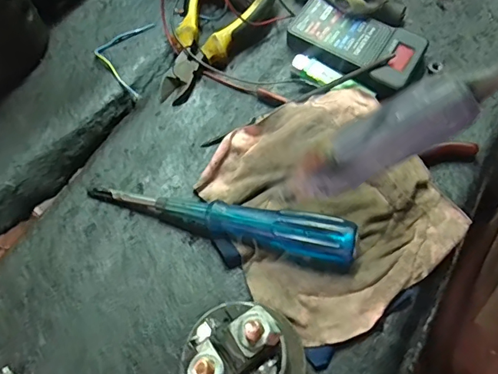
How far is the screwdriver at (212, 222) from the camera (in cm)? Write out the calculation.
Edge pixels: (91, 197), (356, 244)
Real size across the line of sight ≈ 18.5 cm
Apparent size = sqrt((356 - 91)^2 + (244 - 197)^2) = 269 px
Focal length ≈ 460 px
Distance from the camera = focal length * real size / apparent size = 460 * 18.5 / 269 = 31.6 cm
